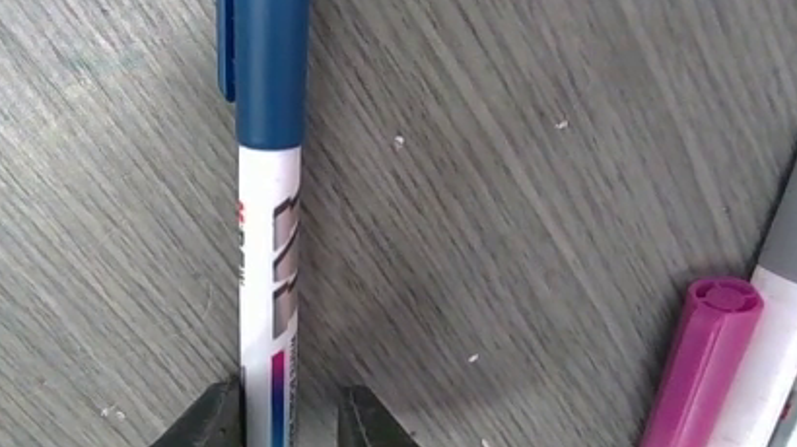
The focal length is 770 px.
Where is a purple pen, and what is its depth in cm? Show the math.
Position in the image: (722, 309)
Edge pixels: (659, 388), (720, 407)
Apparent size = sqrt((720 - 659)^2 + (407 - 388)^2) = 64 px
True size: about 1.1 cm
Depth = focal length * true size / apparent size = 770 * 1.1 / 64 = 13.2 cm
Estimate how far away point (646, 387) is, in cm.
15.1
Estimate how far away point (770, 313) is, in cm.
13.3
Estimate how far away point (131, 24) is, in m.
0.120
